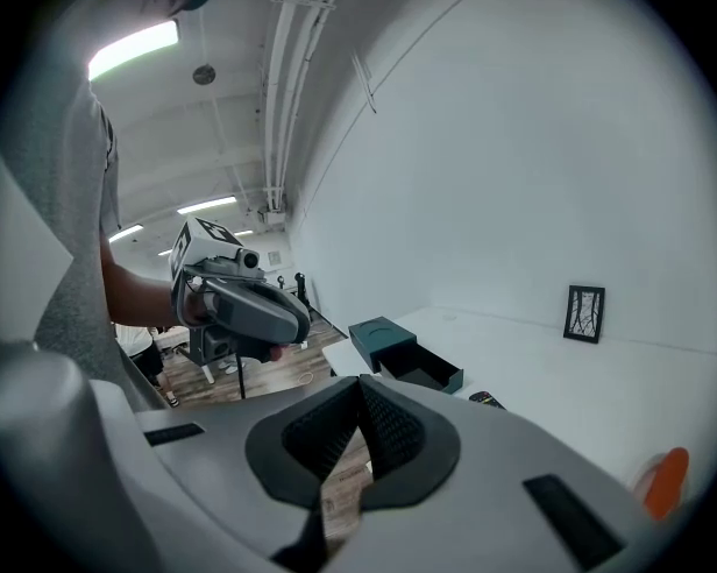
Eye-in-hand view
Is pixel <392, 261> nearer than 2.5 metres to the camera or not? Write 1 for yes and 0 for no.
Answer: 1
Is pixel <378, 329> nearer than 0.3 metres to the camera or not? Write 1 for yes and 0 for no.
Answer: 0
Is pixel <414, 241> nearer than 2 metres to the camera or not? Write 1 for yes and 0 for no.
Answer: 1
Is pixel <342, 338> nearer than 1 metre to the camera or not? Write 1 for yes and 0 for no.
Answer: 0
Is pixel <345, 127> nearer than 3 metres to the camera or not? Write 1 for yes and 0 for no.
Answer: 1
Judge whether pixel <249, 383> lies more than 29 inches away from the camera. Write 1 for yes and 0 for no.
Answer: 1
